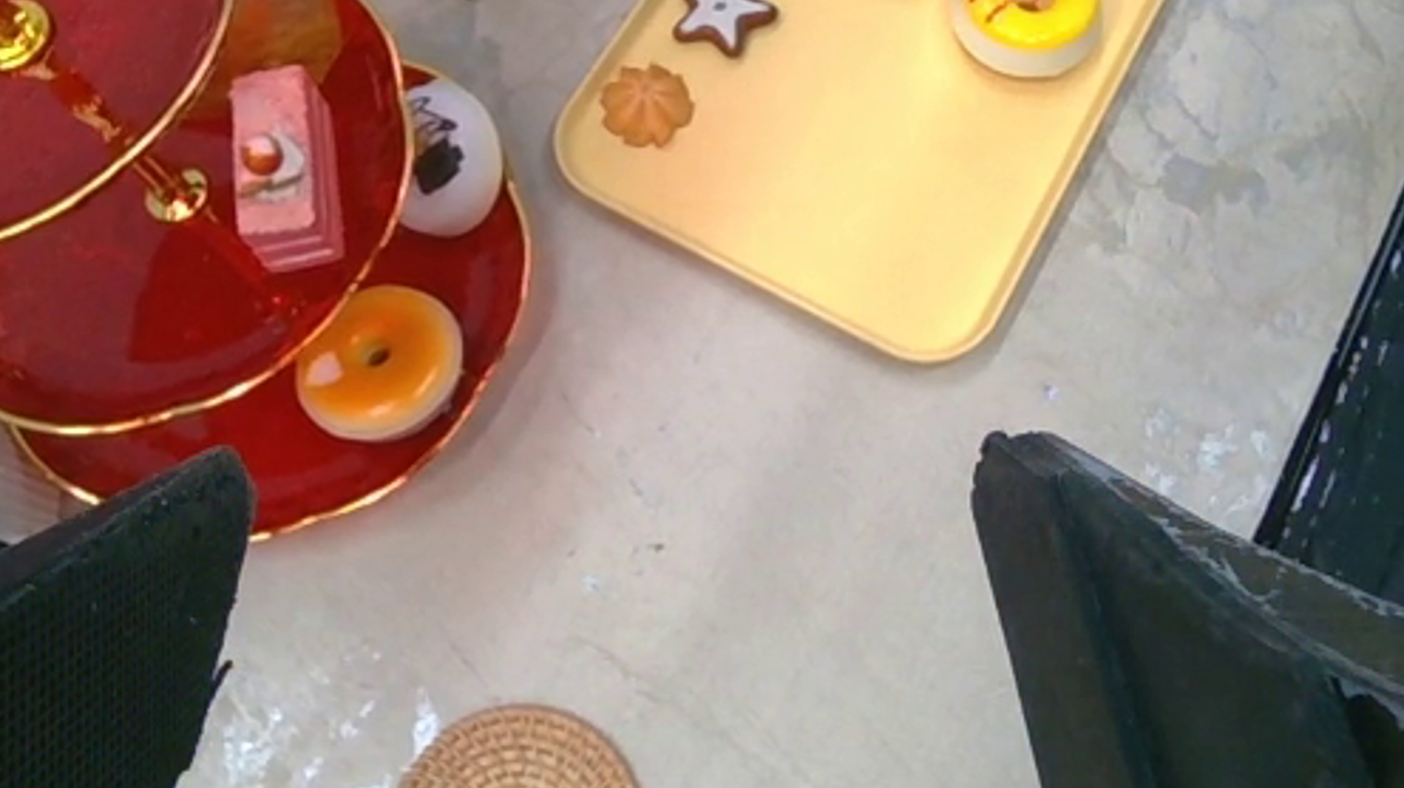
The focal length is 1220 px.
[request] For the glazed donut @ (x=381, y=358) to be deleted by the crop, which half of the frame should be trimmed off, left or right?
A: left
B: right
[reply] A: left
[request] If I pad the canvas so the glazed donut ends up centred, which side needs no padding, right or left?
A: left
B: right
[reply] B: right
